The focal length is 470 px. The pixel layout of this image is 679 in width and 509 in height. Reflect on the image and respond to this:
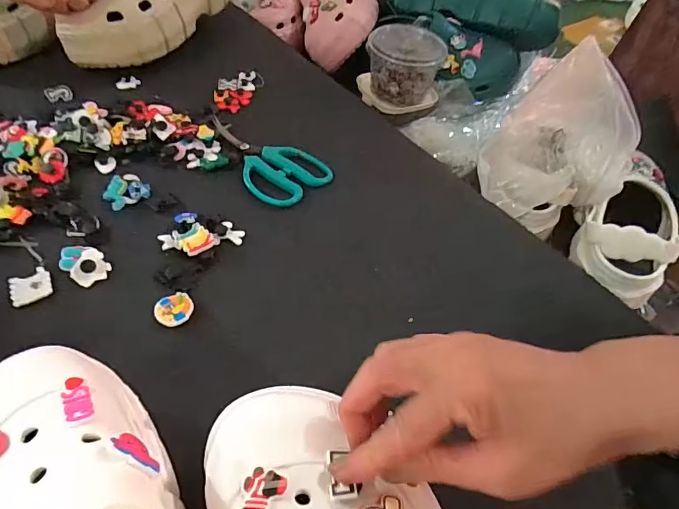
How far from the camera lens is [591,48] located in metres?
0.55

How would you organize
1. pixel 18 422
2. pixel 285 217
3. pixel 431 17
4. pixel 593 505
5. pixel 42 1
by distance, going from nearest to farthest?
1. pixel 18 422
2. pixel 285 217
3. pixel 42 1
4. pixel 593 505
5. pixel 431 17

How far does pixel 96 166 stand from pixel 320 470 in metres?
0.40

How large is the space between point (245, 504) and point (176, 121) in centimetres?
44.3

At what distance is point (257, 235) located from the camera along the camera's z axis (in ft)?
1.44

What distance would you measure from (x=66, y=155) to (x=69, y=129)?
43 mm

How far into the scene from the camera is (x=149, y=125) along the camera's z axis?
0.51 m

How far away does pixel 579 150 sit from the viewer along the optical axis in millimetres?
569

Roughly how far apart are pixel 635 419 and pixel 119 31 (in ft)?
2.06

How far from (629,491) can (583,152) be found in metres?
0.48

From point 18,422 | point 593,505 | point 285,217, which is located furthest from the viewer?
point 593,505

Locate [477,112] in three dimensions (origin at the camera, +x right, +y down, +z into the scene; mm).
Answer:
(221, -227, 755)

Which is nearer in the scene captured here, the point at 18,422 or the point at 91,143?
the point at 18,422

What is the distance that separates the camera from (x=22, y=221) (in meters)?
0.42

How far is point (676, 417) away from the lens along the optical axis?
0.19 meters

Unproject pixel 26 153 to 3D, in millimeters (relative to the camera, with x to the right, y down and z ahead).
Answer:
(-311, -101, 471)

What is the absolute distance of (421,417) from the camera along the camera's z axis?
8.28 inches

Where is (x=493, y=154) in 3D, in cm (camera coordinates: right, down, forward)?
(20.1, -13.1, 62.1)

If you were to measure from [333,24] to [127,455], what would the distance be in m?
0.75

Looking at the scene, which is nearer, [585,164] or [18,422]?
[18,422]

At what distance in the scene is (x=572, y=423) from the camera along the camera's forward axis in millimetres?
194

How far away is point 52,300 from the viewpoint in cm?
37.2
